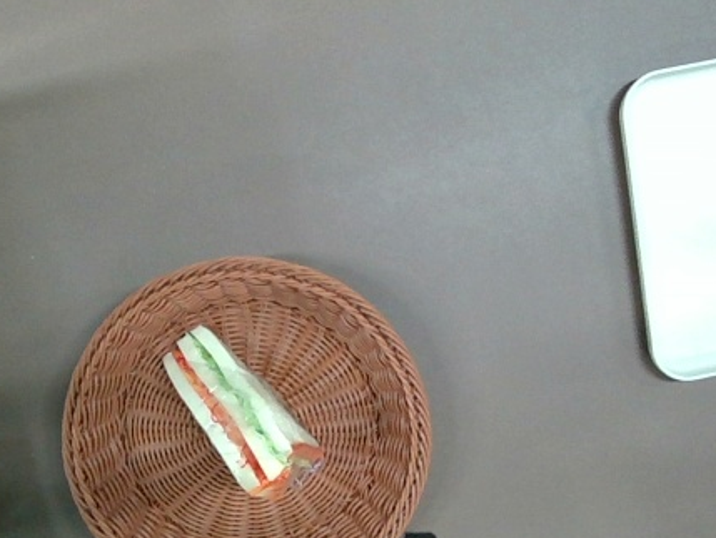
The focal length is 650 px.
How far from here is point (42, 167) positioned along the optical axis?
53.0cm

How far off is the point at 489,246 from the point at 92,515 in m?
0.399

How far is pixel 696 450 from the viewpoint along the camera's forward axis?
59.9 centimetres

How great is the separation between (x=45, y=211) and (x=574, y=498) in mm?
531

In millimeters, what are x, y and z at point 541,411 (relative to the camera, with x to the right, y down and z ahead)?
(163, 128, 583)

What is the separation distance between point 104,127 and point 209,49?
109 mm

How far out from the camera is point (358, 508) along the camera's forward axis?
54.2cm

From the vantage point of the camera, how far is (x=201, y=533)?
21.21 inches

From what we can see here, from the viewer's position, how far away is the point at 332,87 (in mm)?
553

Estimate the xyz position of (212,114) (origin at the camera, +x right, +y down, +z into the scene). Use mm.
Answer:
(-122, -128, 543)

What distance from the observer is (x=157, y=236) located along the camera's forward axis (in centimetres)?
54.1

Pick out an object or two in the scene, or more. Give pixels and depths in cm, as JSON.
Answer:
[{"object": "wrapped triangular sandwich", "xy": [241, 413], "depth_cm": 45.9}]

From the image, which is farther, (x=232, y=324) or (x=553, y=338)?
(x=553, y=338)

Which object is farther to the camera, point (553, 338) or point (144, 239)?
point (553, 338)

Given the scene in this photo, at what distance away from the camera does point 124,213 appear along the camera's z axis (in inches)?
21.18

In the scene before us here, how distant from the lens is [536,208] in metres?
0.575

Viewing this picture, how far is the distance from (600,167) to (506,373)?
7.58 inches

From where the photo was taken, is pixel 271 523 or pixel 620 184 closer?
pixel 271 523
